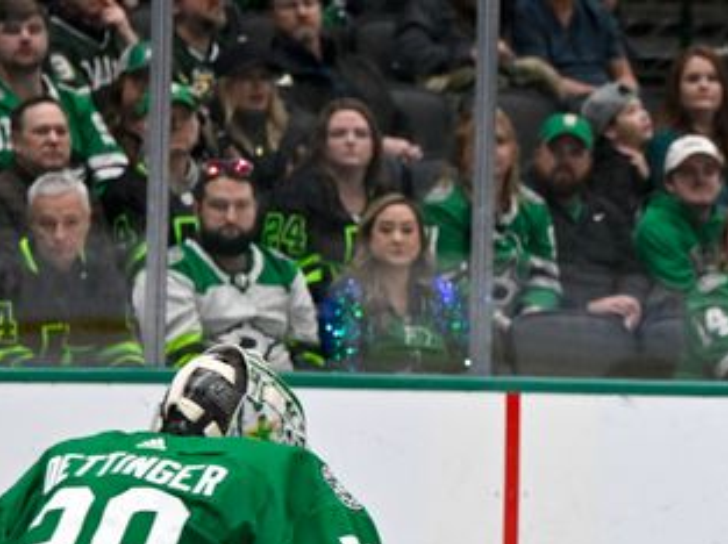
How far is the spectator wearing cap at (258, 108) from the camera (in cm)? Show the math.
Opposite edges: (237, 42), (266, 192)
Actual span ≈ 37.3 cm
Span in the image = √((266 - 237)² + (192 - 42)²) = 153 px
Focal length ≈ 6730 px
Distance from the camera = focal length · actual span / span in the image = 6730 · 37.3 / 153 = 1640.7 cm
